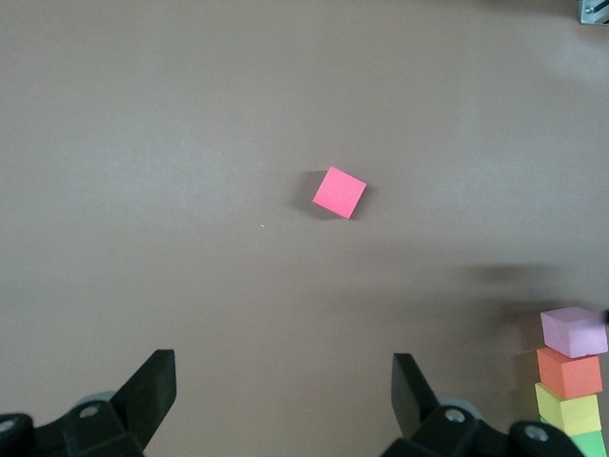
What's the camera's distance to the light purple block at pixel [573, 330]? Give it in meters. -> About 0.579 m.
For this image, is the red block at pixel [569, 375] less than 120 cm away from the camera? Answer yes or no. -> Yes.
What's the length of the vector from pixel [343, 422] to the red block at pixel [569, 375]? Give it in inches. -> Estimated: 14.9 in.
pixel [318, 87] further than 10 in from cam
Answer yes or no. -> Yes.
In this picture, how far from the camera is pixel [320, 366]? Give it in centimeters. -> Its depth is about 63.0 cm.
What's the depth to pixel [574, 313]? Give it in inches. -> Its depth is about 23.9 in.
